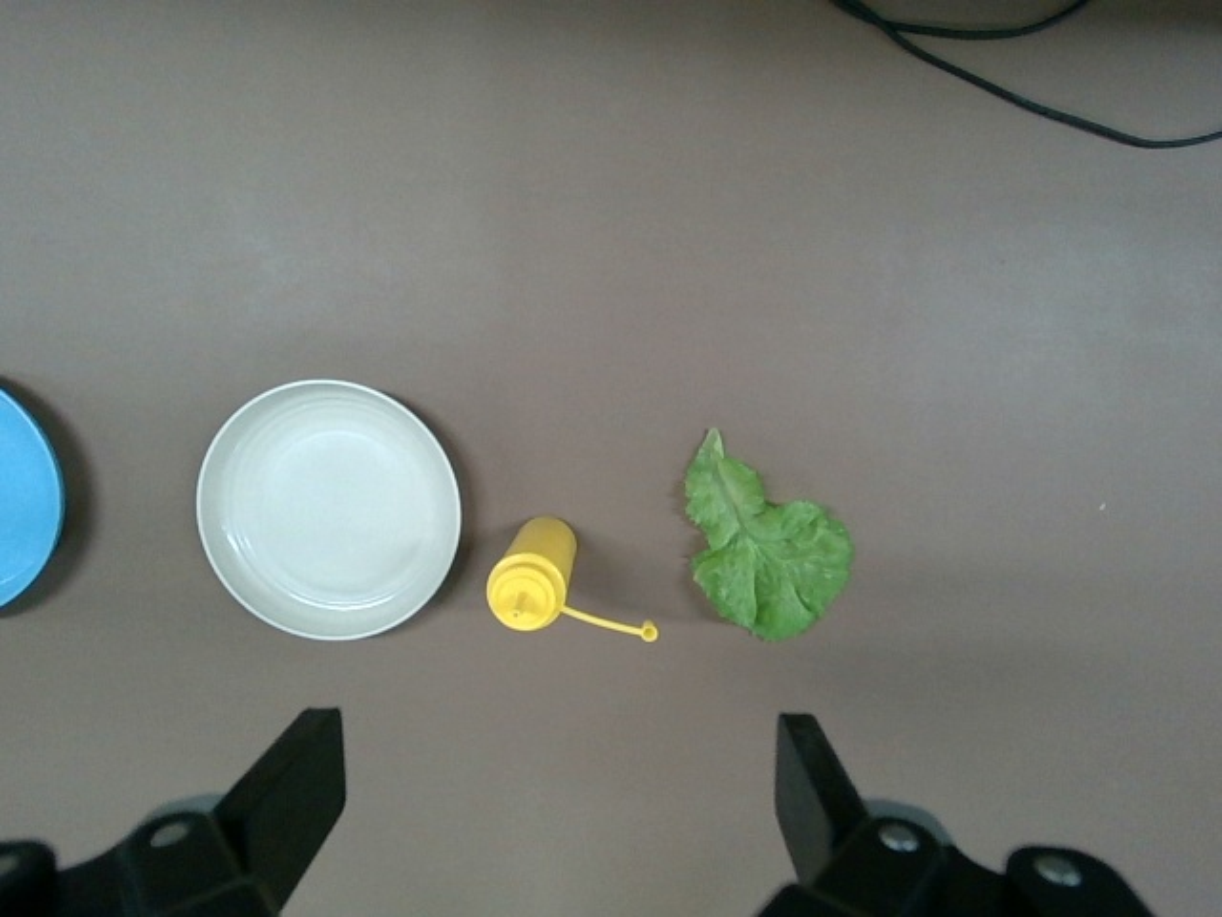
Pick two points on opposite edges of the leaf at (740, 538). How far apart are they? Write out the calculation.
Physical size ≈ 14.1 cm
Edge pixels: (683, 497), (830, 604)
Size in pixels = √((830 − 683)² + (604 − 497)²) = 182 px
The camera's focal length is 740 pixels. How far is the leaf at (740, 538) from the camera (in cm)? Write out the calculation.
Distance from the camera = focal length × physical size / size in pixels = 740 × 14.1 / 182 = 57.3 cm
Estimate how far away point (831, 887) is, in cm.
9.2
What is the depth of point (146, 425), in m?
0.57
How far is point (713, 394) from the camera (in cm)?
56.9
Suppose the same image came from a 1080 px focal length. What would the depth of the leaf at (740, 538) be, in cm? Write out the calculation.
Distance from the camera = focal length × physical size / size in pixels = 1080 × 14.1 / 182 = 83.7 cm
